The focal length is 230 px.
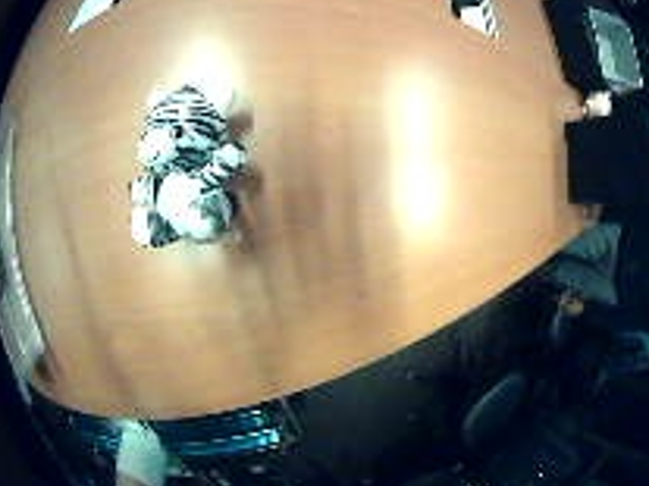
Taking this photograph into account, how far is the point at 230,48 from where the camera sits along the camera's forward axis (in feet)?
0.804

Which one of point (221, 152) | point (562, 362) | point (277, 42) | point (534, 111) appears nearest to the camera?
point (221, 152)

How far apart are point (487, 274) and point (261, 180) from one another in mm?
440

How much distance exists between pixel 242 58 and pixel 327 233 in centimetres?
25.6

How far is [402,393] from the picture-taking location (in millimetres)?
1369

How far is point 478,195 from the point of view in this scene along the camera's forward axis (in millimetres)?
360

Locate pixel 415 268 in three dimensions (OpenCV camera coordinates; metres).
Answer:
(0.141, 0.042, 0.348)

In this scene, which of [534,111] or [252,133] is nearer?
[252,133]

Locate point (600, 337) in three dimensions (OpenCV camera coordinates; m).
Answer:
(1.896, 0.806, 0.821)

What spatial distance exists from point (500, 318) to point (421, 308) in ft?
5.825

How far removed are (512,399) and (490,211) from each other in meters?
1.344

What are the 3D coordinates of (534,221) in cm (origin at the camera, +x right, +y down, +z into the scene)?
(51.2, -4.8, 41.6)

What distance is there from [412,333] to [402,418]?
156.7cm

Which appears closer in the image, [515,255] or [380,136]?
[380,136]

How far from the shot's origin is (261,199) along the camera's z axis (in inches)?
11.35

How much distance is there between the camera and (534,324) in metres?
1.627

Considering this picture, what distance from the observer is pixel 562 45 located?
12.97 inches

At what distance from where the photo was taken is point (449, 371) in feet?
4.746

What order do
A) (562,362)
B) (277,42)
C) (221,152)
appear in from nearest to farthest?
(221,152) → (277,42) → (562,362)

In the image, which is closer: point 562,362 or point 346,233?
point 346,233

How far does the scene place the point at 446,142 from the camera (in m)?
0.329

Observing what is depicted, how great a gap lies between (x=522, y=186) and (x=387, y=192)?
36.4 centimetres

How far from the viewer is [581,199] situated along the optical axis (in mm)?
405
